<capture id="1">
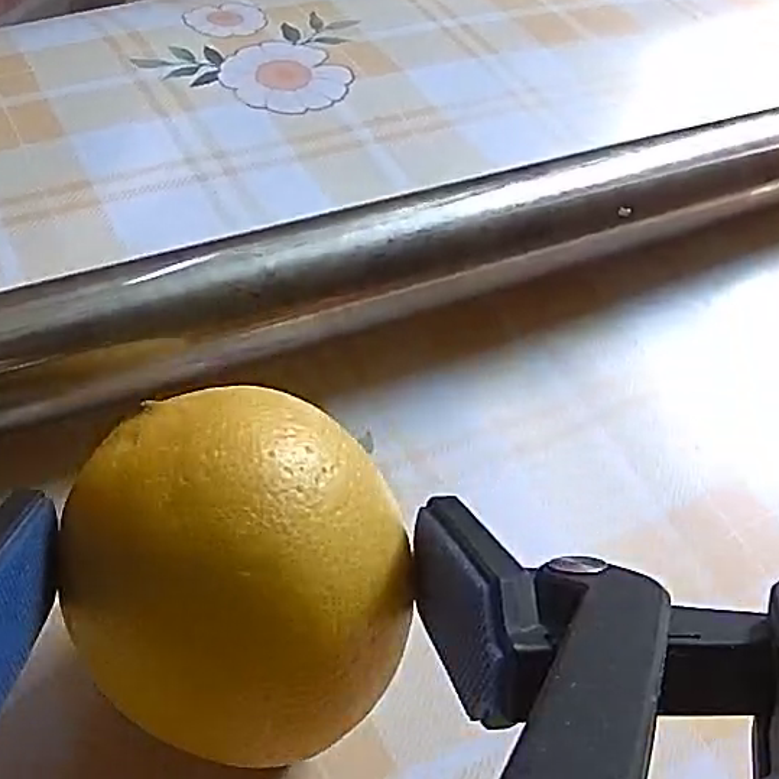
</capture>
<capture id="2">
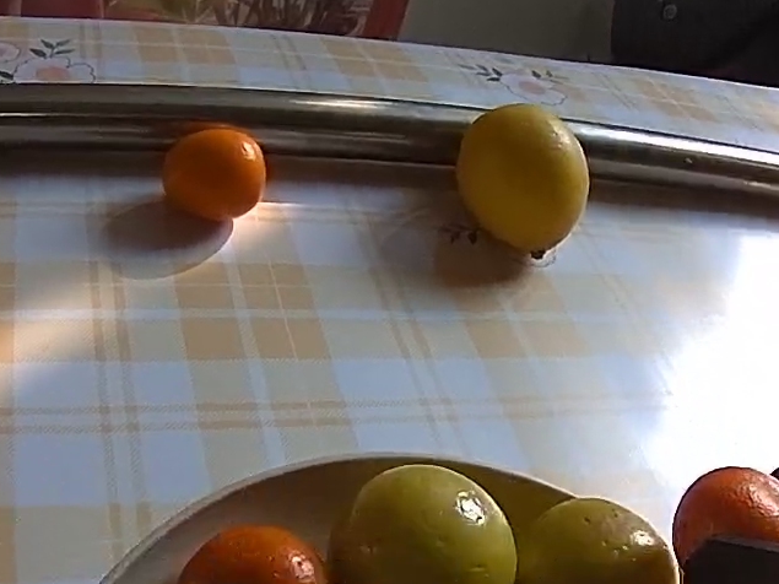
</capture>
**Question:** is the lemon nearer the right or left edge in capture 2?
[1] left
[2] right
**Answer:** [2] right

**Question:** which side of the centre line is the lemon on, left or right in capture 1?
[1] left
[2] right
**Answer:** [1] left

